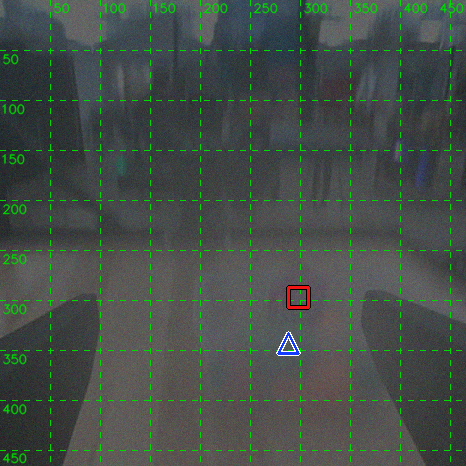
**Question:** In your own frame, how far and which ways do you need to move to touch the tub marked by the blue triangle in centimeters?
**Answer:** Right by 6.2 cm; down by 13.2 cm; forward by 17.5 cm

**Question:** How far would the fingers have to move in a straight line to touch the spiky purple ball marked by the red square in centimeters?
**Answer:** Approx. 27.5 cm

